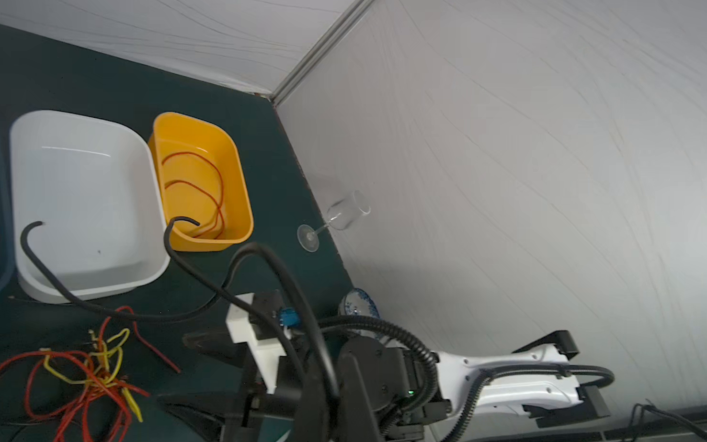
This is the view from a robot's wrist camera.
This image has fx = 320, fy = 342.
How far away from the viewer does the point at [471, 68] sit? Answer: Its depth is about 70.3cm.
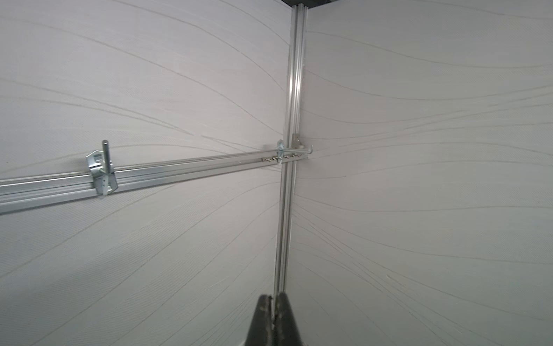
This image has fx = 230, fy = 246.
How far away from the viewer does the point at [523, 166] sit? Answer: Its depth is about 41.6cm.
